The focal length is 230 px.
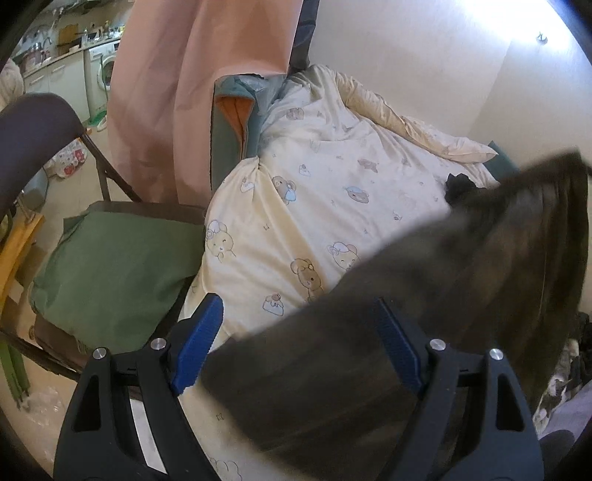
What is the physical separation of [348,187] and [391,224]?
0.12m

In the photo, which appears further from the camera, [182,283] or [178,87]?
[178,87]

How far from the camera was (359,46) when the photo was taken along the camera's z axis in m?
0.97

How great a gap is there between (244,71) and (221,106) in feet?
0.27

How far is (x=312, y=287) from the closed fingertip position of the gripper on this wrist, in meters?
0.17

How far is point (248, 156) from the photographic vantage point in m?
0.37

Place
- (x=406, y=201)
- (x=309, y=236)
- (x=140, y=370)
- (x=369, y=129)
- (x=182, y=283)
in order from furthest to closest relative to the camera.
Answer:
(x=369, y=129) → (x=406, y=201) → (x=309, y=236) → (x=182, y=283) → (x=140, y=370)

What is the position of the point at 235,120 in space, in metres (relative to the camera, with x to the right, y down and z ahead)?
(-0.093, -0.180, 0.307)

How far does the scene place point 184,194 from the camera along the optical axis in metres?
0.53

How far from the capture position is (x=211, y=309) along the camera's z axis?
9.2 centimetres

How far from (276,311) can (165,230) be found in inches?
8.15

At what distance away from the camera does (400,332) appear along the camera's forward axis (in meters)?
0.07

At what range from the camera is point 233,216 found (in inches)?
12.36

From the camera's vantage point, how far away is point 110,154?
0.43 metres

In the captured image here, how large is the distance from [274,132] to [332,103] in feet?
1.27

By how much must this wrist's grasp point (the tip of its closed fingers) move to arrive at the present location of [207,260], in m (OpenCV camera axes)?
(-0.113, -0.007, 0.141)

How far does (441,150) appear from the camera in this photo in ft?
2.72

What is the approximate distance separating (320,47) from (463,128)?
1.22 metres

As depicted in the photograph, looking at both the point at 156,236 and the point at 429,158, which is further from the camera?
the point at 429,158

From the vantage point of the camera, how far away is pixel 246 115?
0.996 feet

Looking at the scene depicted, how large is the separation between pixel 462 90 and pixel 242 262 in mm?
1822

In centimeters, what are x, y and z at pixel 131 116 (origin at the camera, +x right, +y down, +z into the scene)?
(-38.9, -28.7, 37.3)

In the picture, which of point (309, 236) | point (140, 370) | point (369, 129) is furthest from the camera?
point (369, 129)

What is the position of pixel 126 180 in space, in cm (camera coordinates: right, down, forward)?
(-47.9, -16.3, 49.7)

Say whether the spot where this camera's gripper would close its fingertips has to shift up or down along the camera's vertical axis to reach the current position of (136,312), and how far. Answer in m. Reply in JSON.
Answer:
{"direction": "down", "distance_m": 0.055}

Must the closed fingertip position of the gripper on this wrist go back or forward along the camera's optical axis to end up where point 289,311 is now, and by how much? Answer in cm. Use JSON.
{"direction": "forward", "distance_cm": 14.0}
